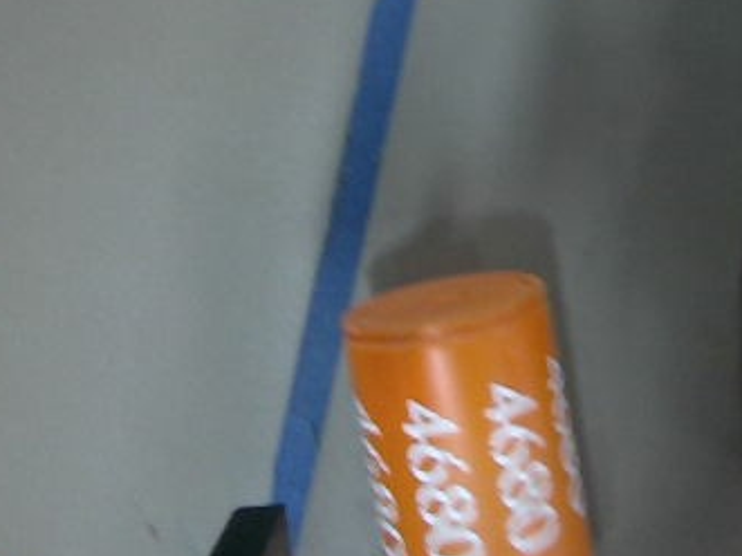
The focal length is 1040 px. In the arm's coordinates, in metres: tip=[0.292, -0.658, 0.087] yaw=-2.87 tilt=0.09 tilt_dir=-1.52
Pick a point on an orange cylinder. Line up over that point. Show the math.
Orange cylinder: pixel (458, 382)
Spot straight below the gripper: (571, 404)
Gap right in the picture ≈ -0.024 m
Gap up in the picture ≈ 0.009 m
Picture right, in the arm's axes = (cos(yaw), sin(yaw)) = (cos(-2.87), sin(-2.87)) = (-0.963, -0.268)
Picture up, in the arm's axes = (-sin(yaw), cos(yaw)) = (0.268, -0.963)
Move = gap right × picture right + gap up × picture up = -0.024 × (-0.963, -0.268) + 0.009 × (0.268, -0.963) = (0.026, -0.002) m
Goal = tip + move = (0.292, -0.658) + (0.026, -0.002) = (0.318, -0.660) m
Length of the move = √(0.026² + (-0.002)²) = 0.026 m
Lined up before moving (within 0.02 m)? 0.026 ≥ 0.02, so no
